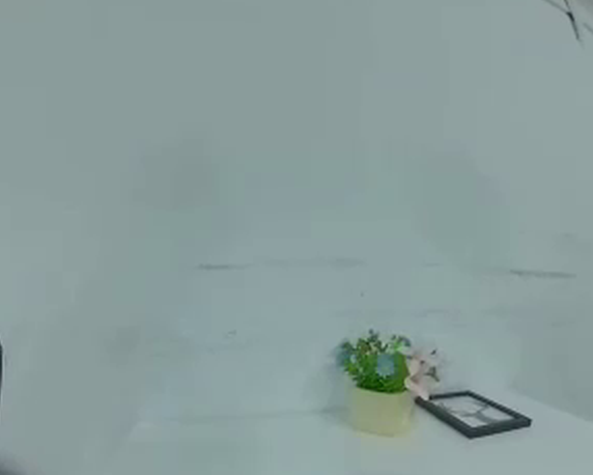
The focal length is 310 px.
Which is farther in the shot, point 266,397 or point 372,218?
point 372,218

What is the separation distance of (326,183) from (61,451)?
0.816 metres

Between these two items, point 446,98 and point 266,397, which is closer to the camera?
point 266,397

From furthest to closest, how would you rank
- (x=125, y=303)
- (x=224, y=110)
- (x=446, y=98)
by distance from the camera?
1. (x=446, y=98)
2. (x=224, y=110)
3. (x=125, y=303)

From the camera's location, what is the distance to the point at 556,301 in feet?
2.365

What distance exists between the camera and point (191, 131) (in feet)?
2.130

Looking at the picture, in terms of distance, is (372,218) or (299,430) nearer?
(299,430)

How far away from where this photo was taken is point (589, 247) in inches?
30.68

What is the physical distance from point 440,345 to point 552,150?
69.6 centimetres

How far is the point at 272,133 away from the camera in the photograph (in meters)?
0.672

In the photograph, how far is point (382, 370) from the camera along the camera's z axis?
0.472 m

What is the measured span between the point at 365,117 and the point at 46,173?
69.0 centimetres

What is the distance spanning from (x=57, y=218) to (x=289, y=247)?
0.483 metres

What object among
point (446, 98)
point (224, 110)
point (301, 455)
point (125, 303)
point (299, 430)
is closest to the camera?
point (301, 455)

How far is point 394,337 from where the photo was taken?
62.9cm

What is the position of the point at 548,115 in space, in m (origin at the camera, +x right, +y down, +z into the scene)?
(0.747, -0.426, 0.828)

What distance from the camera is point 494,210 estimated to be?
0.728 meters

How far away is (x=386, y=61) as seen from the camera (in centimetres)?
75.2

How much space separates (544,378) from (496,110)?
0.754m

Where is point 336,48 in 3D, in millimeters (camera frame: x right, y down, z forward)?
(90, -452, 737)

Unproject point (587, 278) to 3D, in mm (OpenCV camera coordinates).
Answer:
(894, 63, 759)

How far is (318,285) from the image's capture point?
2.055 feet

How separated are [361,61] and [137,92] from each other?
498 mm
